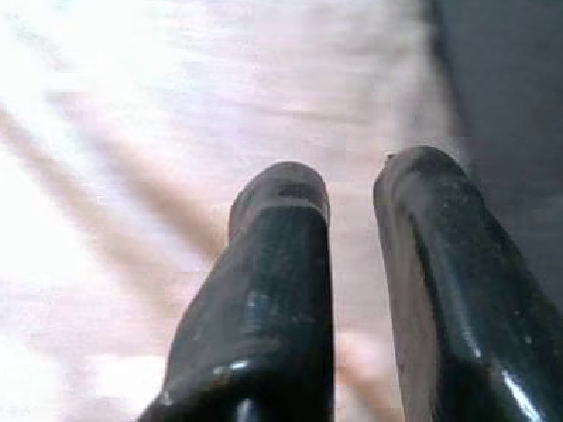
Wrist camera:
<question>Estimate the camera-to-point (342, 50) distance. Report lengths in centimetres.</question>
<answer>About 26.1cm.</answer>
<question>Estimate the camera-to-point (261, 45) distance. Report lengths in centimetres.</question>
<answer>About 25.2cm.</answer>
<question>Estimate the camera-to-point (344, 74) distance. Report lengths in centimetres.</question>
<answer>About 25.5cm.</answer>
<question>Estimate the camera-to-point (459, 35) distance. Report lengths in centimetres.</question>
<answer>About 27.5cm.</answer>
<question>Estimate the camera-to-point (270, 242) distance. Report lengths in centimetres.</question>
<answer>About 6.8cm.</answer>
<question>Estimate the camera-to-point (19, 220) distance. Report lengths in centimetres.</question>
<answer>About 20.0cm.</answer>
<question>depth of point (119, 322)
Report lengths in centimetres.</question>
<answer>About 19.2cm.</answer>
